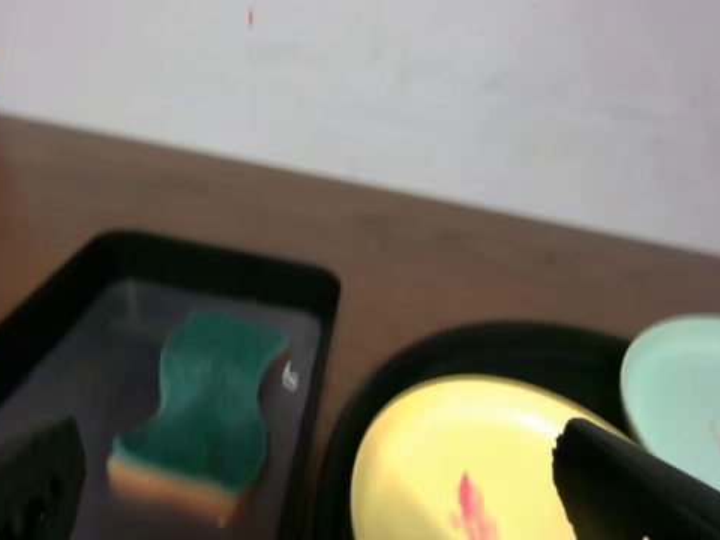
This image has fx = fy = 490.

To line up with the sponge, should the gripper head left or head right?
left

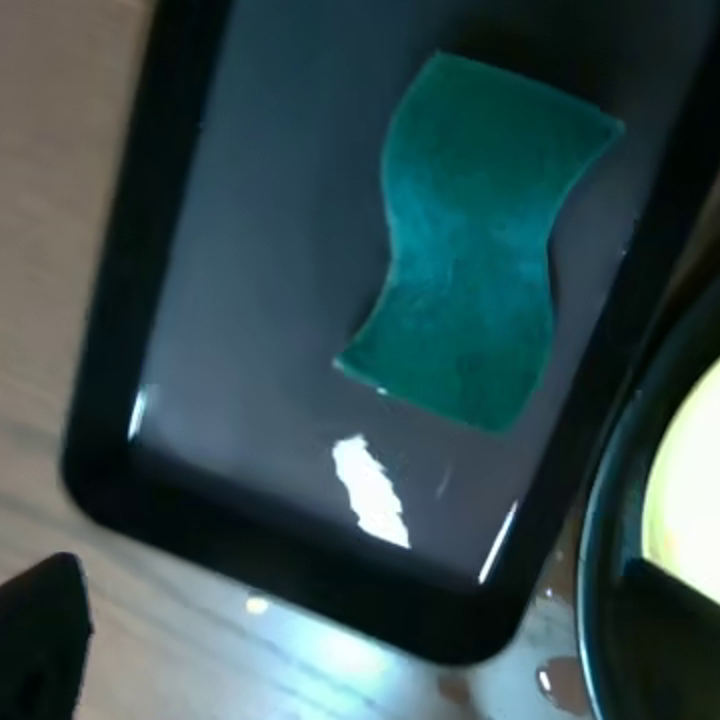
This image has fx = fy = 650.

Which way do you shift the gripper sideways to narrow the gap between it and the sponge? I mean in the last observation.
right

